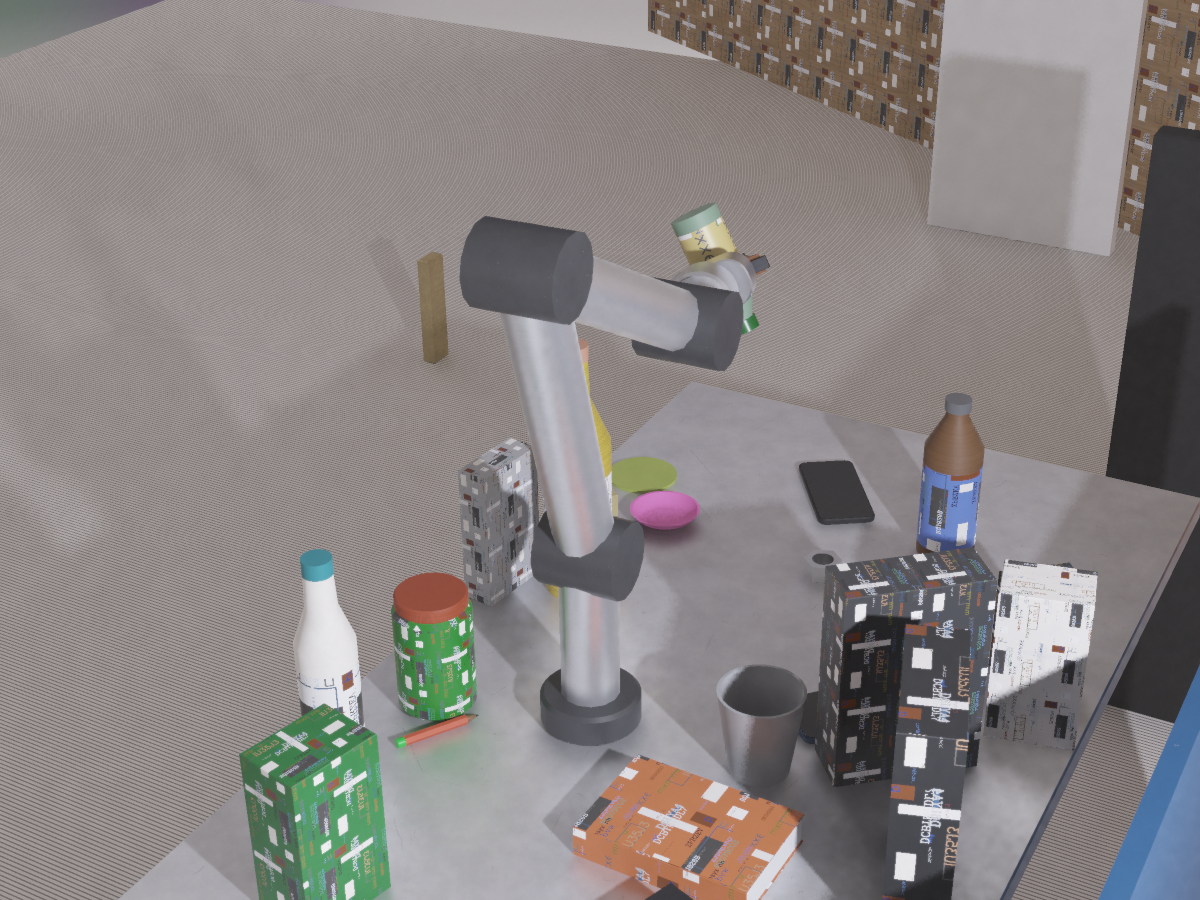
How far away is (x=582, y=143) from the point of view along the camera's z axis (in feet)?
19.02

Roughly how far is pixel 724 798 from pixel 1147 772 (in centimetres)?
156.7

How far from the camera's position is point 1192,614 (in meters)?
2.99

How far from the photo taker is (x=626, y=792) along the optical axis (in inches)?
65.63

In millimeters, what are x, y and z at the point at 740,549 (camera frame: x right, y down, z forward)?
(165, 117, 2099)

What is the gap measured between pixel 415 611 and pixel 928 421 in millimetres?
2523

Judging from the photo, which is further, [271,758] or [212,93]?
[212,93]

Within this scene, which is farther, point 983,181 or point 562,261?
point 983,181

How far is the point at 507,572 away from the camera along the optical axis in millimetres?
2006

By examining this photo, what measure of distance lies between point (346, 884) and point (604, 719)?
0.33m

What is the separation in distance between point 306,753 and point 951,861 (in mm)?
543

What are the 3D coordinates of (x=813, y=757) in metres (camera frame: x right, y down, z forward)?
(0.210, 0.302, 1.760)

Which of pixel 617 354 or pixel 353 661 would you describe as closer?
pixel 353 661

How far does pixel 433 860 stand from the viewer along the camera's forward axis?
1.64 m

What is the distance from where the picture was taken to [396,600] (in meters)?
1.77

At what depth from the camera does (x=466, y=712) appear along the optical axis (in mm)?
1831

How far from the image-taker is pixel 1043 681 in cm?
173.5
